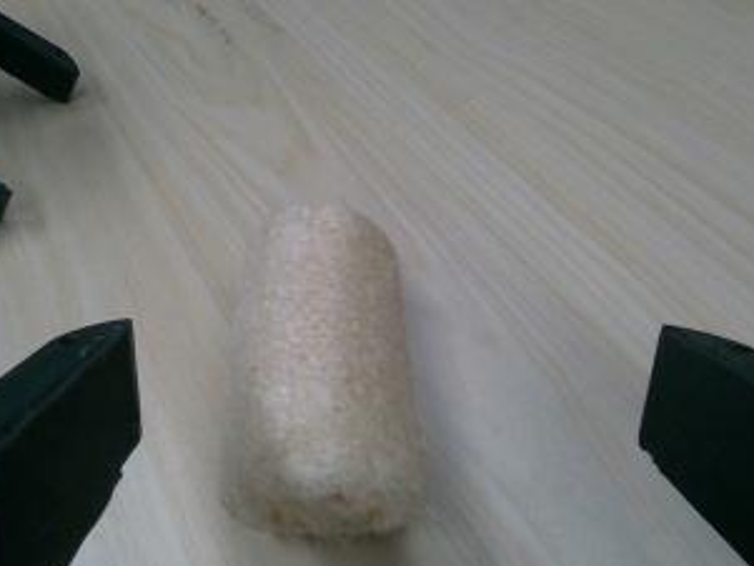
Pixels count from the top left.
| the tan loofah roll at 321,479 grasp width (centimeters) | 4.2 |
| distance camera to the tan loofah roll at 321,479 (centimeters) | 10.9 |
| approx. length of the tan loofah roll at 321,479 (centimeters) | 8.5 |
